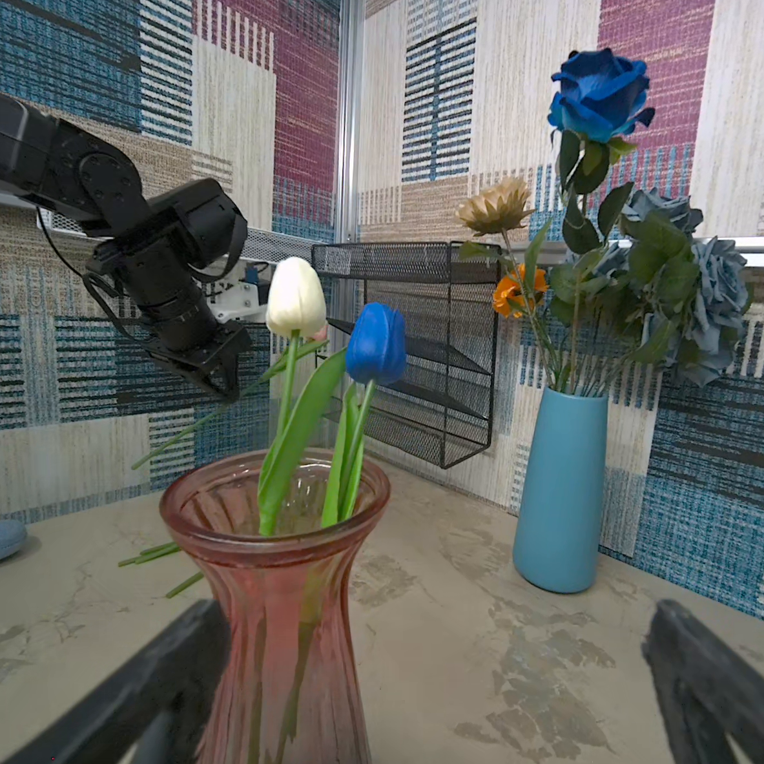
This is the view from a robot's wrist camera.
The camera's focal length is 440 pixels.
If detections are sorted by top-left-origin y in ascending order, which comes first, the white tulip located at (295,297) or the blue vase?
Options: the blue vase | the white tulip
the white tulip
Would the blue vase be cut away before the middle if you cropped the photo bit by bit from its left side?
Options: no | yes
no
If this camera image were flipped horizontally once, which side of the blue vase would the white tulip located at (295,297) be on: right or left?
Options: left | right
right
